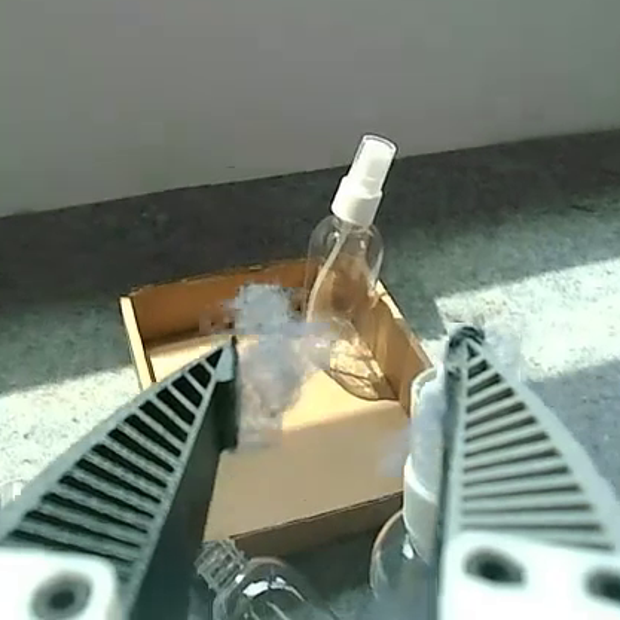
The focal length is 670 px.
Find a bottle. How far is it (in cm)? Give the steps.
Pixel: (345, 247)
Opposite edges: (307, 263), (380, 267)
Size in the image = sqrt((380 - 307)^2 + (267 - 263)^2) = 73 px
Actual size ≈ 4.0 cm
Depth = focal length * actual size / size in the image = 670 * 4.0 / 73 = 36.7 cm
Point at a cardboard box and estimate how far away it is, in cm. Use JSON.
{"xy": [310, 489], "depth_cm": 35.1}
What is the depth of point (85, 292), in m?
0.44
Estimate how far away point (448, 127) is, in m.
0.57
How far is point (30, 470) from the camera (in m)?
0.35
